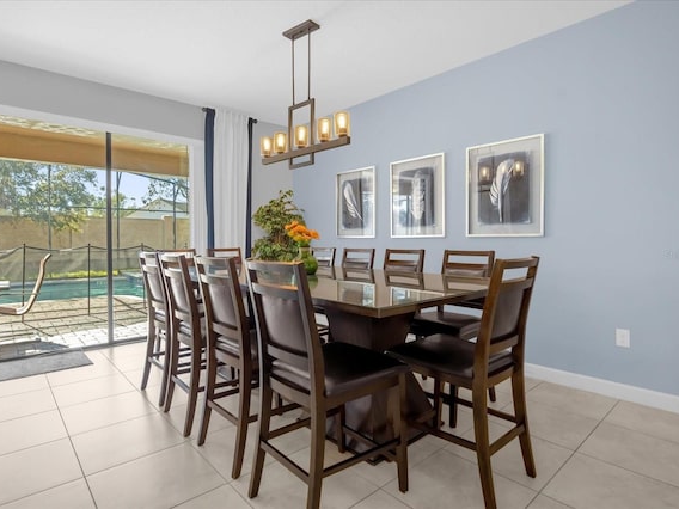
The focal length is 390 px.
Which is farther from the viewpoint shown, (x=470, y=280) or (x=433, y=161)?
(x=433, y=161)

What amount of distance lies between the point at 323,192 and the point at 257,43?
7.24ft

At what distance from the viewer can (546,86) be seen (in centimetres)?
306

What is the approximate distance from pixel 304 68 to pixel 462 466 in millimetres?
3369

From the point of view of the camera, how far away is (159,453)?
198cm

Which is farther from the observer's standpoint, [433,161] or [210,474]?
[433,161]

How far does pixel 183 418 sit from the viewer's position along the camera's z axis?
7.77ft

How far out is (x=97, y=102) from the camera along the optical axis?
3.80 metres

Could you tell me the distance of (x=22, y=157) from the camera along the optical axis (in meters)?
3.87

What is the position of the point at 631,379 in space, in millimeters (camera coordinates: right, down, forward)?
(1979, 847, 2712)

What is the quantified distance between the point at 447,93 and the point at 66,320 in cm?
470

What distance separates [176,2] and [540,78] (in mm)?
2720

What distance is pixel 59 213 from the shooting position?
13.1 feet

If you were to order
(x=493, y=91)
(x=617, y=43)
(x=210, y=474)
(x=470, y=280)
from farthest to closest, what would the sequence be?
1. (x=493, y=91)
2. (x=617, y=43)
3. (x=470, y=280)
4. (x=210, y=474)

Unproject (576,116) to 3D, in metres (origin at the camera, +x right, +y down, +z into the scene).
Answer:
(1.73, -1.01, 2.91)

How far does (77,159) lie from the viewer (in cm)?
408

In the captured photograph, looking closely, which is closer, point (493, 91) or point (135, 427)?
point (135, 427)

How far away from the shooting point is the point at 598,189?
2824mm

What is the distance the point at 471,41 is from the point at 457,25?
0.97ft

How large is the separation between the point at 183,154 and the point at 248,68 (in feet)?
5.41

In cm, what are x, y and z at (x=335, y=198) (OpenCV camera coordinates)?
(-6, -70, 490)

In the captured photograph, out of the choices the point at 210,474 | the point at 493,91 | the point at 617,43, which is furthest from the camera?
the point at 493,91

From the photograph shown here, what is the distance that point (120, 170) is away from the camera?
13.8 ft
